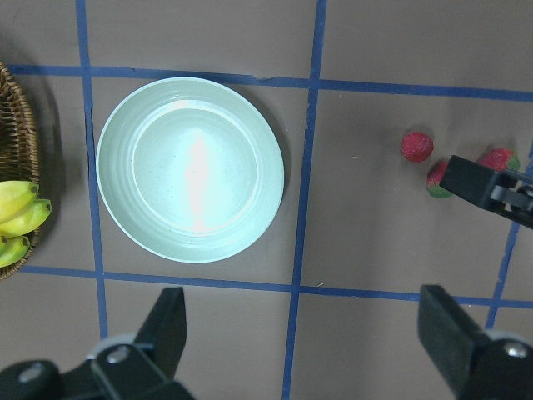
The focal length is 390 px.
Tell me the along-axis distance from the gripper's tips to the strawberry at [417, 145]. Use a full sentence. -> The forward offset of the strawberry at [417, 145] from the gripper's fingertips along the approach axis is 24.5 centimetres.
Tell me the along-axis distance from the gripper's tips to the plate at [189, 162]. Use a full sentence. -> The forward offset of the plate from the gripper's fingertips along the approach axis is 26.6 centimetres.
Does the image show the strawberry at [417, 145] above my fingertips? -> Yes.
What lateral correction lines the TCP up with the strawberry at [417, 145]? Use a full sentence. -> Laterally, the strawberry at [417, 145] lies away from the gripper tips by 12.6 centimetres right.
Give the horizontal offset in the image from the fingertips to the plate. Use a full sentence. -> To line the gripper up with the plate, it needs to move 10.7 centimetres left.
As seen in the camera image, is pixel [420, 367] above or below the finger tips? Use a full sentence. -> Pixel [420, 367] appears below the finger tips in the camera image.
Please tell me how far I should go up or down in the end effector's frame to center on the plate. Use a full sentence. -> In the tool frame, the plate's up/down displacement from the approach line is 2.3 centimetres up.
